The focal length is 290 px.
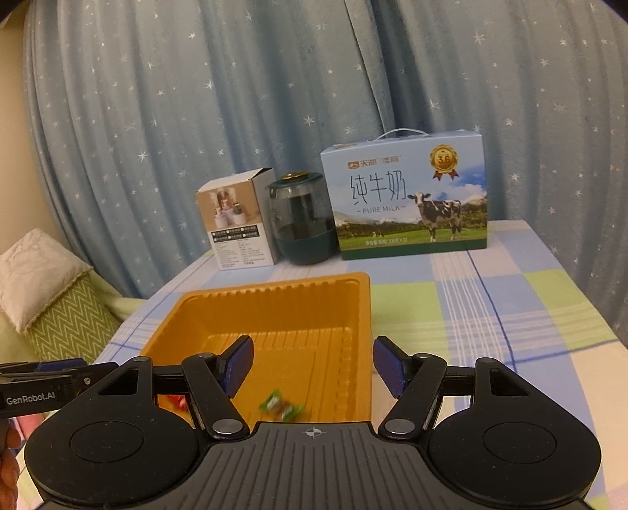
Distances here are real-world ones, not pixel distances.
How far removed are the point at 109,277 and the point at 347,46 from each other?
135.0 centimetres

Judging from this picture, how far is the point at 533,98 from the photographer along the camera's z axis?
442 millimetres

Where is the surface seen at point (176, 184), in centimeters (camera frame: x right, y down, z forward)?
(-43.8, -27.5, 83.6)

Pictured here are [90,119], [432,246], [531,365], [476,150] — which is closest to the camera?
[531,365]

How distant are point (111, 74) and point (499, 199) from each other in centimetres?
124.7

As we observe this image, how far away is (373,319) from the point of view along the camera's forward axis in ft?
1.267

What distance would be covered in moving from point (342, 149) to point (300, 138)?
32.3cm

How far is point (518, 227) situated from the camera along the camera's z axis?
0.506m

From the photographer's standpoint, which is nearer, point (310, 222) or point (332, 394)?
point (332, 394)

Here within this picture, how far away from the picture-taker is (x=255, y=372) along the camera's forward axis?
0.341m

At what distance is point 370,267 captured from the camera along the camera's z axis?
1.665 feet

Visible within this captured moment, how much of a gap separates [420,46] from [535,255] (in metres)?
0.475

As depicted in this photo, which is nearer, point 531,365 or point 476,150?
point 531,365

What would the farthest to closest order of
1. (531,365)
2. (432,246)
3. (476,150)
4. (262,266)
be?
(262,266) → (432,246) → (476,150) → (531,365)

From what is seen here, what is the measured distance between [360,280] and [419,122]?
0.485 m

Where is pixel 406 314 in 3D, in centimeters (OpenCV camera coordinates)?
(12.4, 5.8, 37.6)

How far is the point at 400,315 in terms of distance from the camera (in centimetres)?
37.9

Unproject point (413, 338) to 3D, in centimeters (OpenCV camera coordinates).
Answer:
(12.2, 8.1, 33.6)

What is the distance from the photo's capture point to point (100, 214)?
3.386ft

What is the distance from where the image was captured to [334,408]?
0.272 meters

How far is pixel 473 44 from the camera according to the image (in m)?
0.430

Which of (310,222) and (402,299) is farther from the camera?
(310,222)

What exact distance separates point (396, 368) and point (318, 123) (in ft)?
2.388
